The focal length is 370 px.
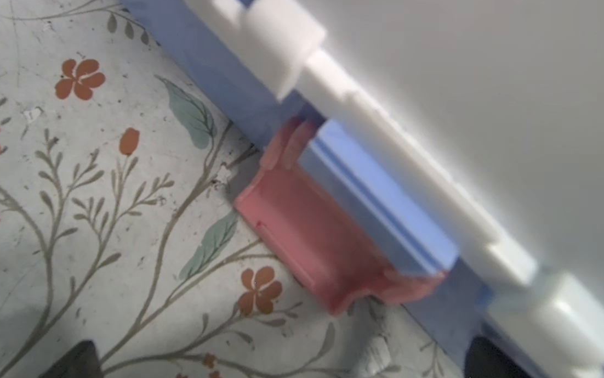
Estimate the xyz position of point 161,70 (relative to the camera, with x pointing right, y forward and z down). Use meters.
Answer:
(-0.054, 0.136, -0.043)

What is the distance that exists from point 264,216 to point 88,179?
62 millimetres

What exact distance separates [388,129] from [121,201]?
0.324 feet

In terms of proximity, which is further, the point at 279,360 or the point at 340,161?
the point at 279,360

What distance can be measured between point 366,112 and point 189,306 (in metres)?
0.09

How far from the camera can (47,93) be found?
0.12 m

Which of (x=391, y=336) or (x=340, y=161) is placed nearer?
(x=340, y=161)

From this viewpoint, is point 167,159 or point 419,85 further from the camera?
point 167,159

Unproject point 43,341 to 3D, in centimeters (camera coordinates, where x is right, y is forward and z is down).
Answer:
(-7.8, 11.2, 4.2)

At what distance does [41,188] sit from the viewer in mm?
119

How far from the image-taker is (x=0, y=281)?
0.368 feet

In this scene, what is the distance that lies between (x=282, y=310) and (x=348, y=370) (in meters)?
0.03

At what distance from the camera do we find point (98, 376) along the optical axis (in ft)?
0.32

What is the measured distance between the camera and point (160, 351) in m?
0.12

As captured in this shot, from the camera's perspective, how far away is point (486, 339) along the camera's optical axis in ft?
0.32

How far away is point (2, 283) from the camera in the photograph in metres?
0.11

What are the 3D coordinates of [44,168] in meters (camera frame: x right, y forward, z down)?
(-0.087, 0.121, -0.007)

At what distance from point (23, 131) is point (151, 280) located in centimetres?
6.5

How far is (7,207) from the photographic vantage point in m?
0.12

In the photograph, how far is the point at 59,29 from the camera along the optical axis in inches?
5.13

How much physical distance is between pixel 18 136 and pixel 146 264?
6.1 cm
